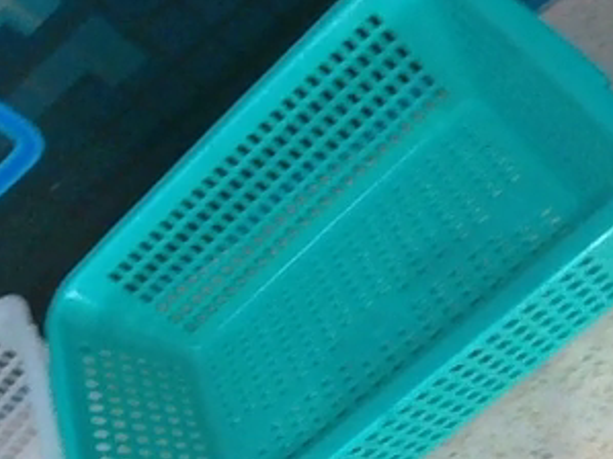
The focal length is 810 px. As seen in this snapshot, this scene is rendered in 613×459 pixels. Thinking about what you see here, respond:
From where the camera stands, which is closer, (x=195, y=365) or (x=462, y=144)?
(x=462, y=144)

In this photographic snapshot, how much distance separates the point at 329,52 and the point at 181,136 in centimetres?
15.0

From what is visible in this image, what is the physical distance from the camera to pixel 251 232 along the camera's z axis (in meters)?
0.564

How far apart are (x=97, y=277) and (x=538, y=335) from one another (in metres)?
0.310

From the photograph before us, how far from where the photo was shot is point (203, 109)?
59.3 cm

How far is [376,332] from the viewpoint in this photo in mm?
495

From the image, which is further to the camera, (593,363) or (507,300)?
(593,363)

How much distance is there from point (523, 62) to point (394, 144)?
0.160 metres

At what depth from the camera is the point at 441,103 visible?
0.538 metres

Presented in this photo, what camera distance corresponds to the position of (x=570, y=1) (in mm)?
530

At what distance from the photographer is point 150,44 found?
55.1cm

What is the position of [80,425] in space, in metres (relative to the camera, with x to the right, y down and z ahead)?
(-0.135, 0.118, 0.482)

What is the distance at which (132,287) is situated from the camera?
56.8cm

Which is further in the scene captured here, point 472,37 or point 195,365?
point 195,365

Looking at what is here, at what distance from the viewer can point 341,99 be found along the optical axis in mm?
525

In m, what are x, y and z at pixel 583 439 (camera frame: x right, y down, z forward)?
(0.136, 0.103, 0.380)

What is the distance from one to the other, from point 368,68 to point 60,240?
0.966 ft
